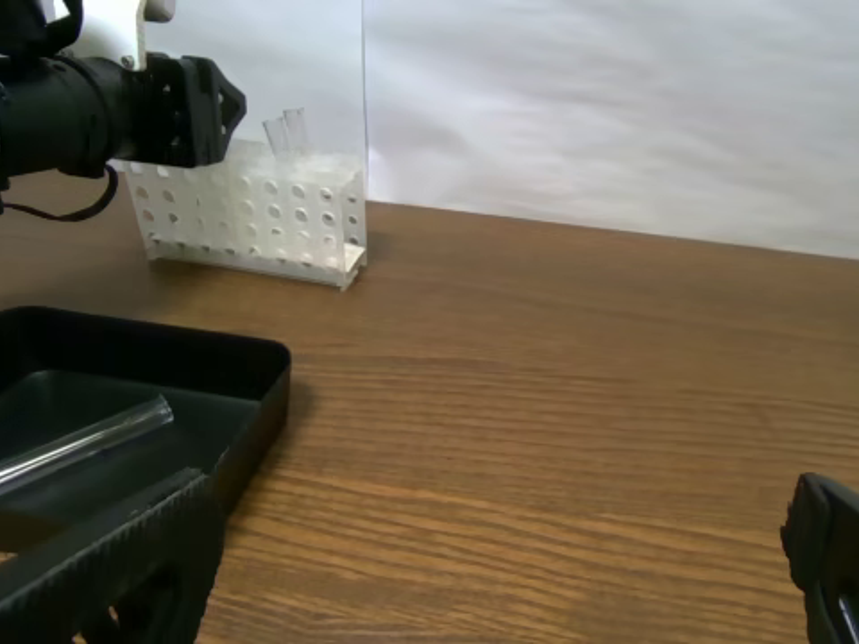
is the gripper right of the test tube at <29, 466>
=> Yes.
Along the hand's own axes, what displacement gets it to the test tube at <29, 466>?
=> 25.2 cm left; 13.6 cm down; 15.7 cm forward.
